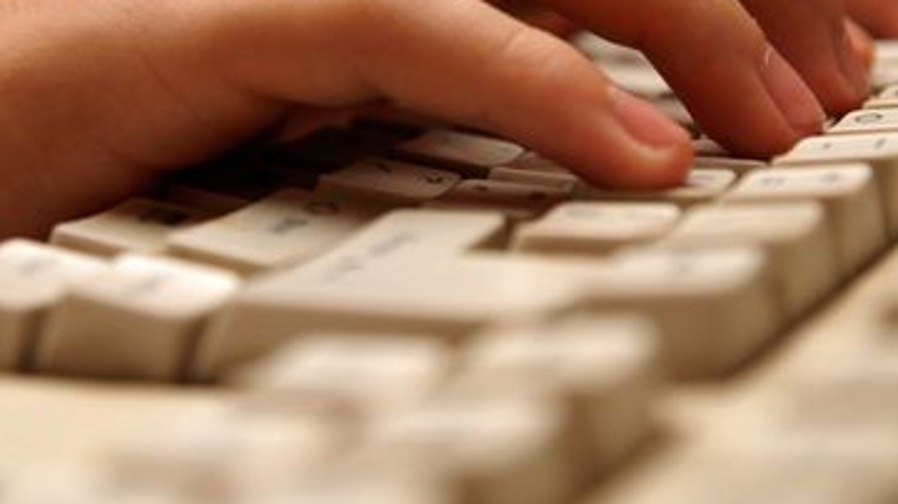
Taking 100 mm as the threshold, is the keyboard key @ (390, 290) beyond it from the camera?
Yes
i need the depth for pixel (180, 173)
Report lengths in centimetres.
Roughly 31.2 cm from the viewpoint.
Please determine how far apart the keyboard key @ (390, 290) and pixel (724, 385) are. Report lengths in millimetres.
Best guess: 32 mm.
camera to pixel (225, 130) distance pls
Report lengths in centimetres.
It's roughly 30.6 cm from the lens.
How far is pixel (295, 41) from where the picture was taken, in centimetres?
29.3 cm from the camera.
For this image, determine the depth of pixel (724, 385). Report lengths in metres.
About 0.230 m from the camera.
